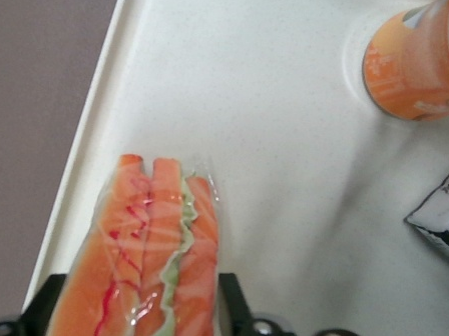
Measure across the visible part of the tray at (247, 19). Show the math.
True size ≈ 17.2 cm
Opposite edges: (87, 97), (440, 179)
Size in the image = sqrt((440 - 87)^2 + (179 - 97)^2) = 362 px
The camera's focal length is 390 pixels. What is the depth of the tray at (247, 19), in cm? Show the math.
Depth = focal length * true size / size in the image = 390 * 17.2 / 362 = 18.5 cm
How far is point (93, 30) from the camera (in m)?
0.19
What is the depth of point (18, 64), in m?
0.20
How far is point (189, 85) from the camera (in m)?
0.19
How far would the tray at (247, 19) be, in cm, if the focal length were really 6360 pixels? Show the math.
Depth = focal length * true size / size in the image = 6360 * 17.2 / 362 = 302.2 cm
